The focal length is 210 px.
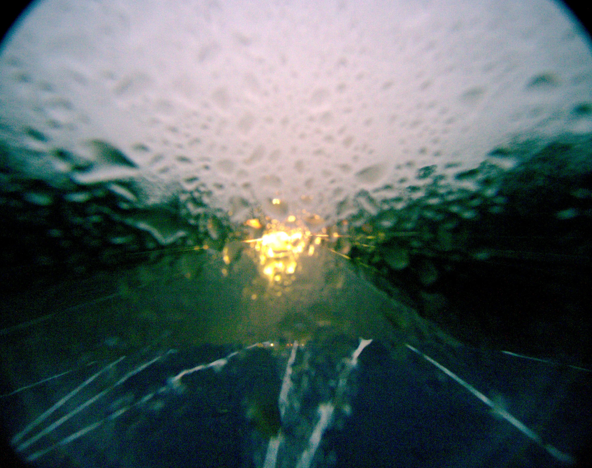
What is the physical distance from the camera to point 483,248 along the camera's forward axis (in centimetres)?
465

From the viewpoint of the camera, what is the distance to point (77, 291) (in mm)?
7111

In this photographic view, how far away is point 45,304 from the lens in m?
5.64

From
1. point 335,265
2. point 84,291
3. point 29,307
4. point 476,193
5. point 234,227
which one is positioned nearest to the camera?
point 29,307

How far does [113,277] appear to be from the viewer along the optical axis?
9523 millimetres

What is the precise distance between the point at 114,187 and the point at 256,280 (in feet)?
80.5

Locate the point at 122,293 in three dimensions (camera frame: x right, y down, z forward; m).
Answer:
(-5.58, 1.81, 6.65)

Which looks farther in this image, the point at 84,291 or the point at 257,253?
the point at 257,253

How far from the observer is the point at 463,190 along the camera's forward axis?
5030cm

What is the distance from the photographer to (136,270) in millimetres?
11306

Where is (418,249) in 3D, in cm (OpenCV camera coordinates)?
(432, 47, 743)

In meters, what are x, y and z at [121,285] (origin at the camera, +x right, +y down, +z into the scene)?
(-6.49, 1.82, 7.68)

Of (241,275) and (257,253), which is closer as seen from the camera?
(241,275)

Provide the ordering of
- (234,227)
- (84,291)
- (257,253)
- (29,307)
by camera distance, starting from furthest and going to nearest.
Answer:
(234,227)
(257,253)
(84,291)
(29,307)

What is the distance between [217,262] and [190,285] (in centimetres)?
634

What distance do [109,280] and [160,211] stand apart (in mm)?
43367

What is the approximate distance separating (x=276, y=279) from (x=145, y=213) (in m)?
40.3

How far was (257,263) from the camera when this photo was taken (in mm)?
12286

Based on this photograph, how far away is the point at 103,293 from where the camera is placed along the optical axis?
6.67 metres

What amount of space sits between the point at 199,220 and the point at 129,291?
5543cm

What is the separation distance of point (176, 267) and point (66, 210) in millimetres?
20268

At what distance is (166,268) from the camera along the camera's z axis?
11693mm

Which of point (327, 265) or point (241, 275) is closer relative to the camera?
point (241, 275)
